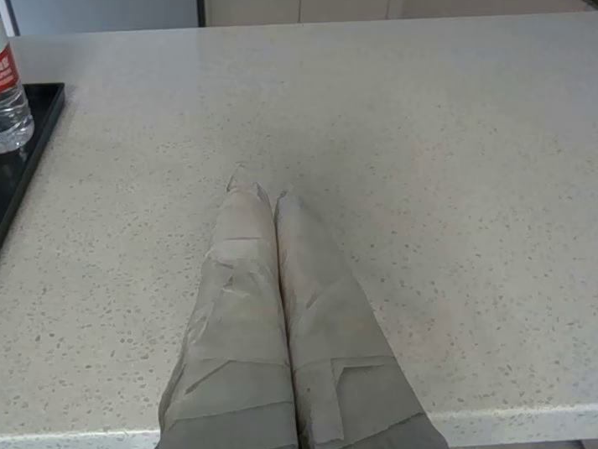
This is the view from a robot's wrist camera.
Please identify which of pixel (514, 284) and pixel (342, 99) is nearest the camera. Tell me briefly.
Pixel (514, 284) is the nearer one.
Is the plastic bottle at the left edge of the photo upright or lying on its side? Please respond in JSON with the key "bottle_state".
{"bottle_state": "upright"}
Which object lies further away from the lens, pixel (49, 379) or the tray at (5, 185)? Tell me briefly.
I'd go with the tray at (5, 185).
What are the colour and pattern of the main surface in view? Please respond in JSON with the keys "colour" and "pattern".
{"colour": "light grey", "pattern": "speckled"}
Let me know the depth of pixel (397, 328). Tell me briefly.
Around 0.341m.
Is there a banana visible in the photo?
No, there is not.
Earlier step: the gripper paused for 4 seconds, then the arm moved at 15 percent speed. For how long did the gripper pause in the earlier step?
4 seconds
